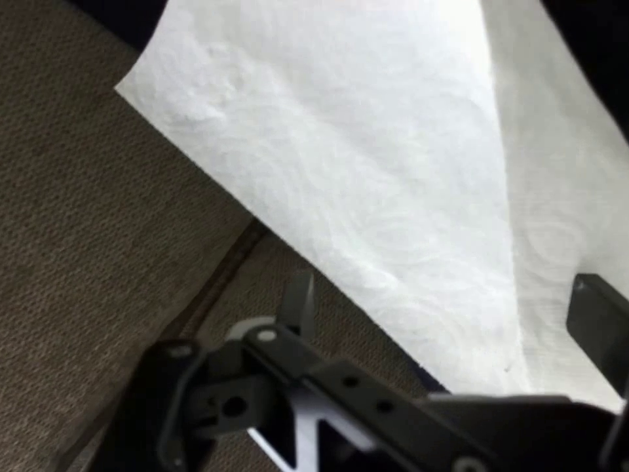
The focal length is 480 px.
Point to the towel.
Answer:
[352, 164]

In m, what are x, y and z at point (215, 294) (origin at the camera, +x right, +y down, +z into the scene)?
(-0.067, 0.039, 0.331)

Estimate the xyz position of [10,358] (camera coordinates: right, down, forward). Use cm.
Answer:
(-15.5, 6.3, 25.8)

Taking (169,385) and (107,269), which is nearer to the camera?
(169,385)

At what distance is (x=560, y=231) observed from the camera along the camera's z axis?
6.29 inches

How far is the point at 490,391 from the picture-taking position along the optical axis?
19.3 centimetres

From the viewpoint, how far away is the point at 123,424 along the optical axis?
0.089m

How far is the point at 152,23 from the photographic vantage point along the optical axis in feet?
0.716

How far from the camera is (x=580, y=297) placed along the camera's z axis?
5.77 inches

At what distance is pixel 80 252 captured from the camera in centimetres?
26.6

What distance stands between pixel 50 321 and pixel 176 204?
0.090 meters

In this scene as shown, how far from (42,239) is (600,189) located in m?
0.253

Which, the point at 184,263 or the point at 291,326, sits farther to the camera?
the point at 184,263

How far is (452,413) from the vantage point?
3.51 inches

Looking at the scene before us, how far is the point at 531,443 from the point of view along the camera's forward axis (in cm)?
8.2

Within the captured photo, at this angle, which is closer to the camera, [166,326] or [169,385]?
[169,385]

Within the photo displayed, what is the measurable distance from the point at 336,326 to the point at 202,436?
0.698 ft

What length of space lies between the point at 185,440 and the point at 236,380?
2.3cm
